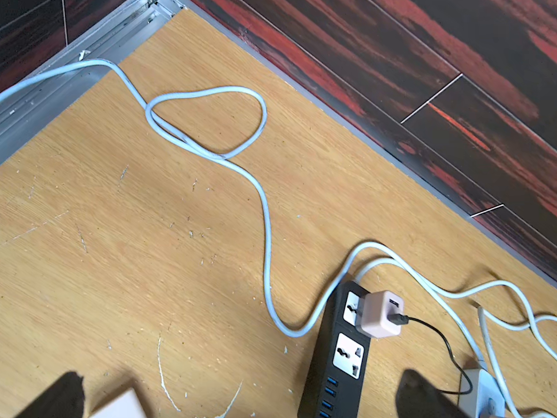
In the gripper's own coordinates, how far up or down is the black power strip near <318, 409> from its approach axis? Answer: Shift 22.5cm down.
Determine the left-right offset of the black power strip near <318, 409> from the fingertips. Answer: About 8.4cm to the right.
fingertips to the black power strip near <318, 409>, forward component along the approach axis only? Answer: Around 13.5cm to go.
